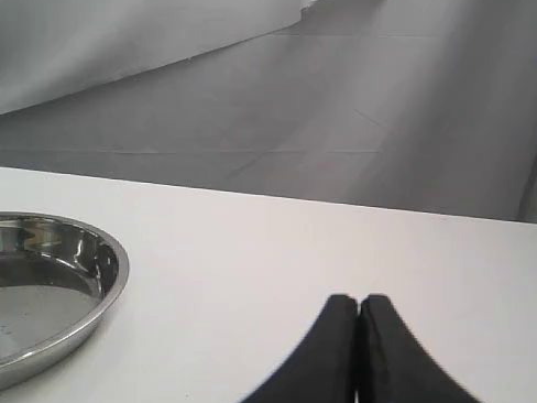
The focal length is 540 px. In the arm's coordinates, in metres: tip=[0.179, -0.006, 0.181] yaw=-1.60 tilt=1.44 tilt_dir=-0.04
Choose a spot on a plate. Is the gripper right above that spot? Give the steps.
Plate: pixel (50, 287)
Going straight down, the gripper lands: below the image
Gap right in the image ≈ -0.240 m
Gap up in the image ≈ 0.304 m
Image right, in the arm's axes = (cos(yaw), sin(yaw)) = (cos(-1.60), sin(-1.60)) = (-0.029, -1.000)
Image up, in the arm's axes = (-sin(yaw), cos(yaw)) = (1.000, -0.029)
Move = gap right × image right + gap up × image up = -0.240 × (-0.029, -1.000) + 0.304 × (1.000, -0.029) = (0.311, 0.231) m
Target = tip + move = (0.179, -0.006) + (0.311, 0.231) = (0.490, 0.225) m
Length of the move = √(0.311² + 0.231²) = 0.387 m
Lined up (within 0.02 m)? 0.387 ≥ 0.02, so no
